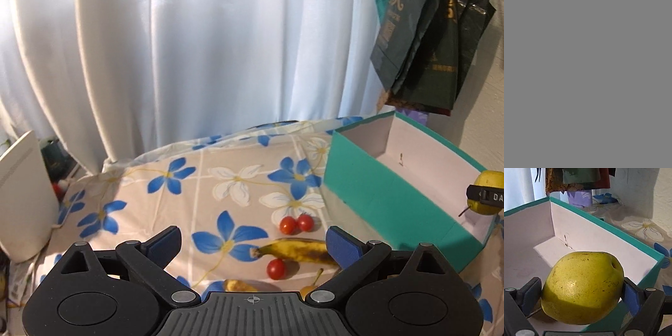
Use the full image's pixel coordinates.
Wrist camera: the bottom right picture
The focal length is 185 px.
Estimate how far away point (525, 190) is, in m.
0.577
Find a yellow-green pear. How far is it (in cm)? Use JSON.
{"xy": [582, 288], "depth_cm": 10.6}
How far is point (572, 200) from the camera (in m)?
0.456
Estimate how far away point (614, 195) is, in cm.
63.5
